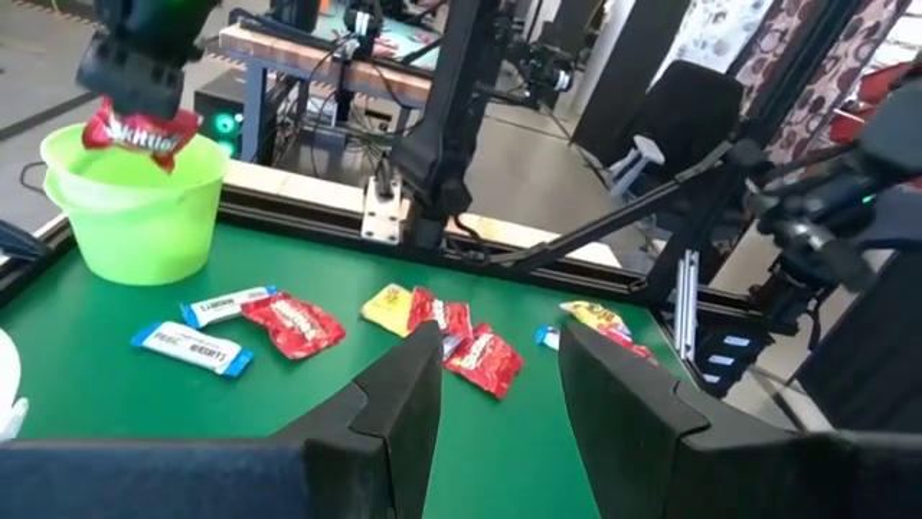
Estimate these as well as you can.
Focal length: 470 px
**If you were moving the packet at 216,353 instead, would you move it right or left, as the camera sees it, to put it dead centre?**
right

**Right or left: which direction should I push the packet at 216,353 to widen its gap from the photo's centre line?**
left

